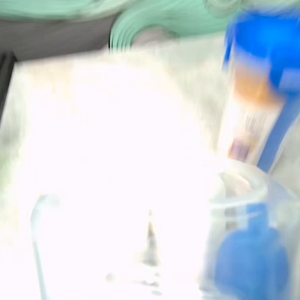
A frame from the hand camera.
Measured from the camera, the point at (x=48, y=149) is 32 cm away.
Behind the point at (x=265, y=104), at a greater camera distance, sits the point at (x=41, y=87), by 24 cm.
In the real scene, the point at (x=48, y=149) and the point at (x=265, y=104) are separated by 27 cm, point to point.
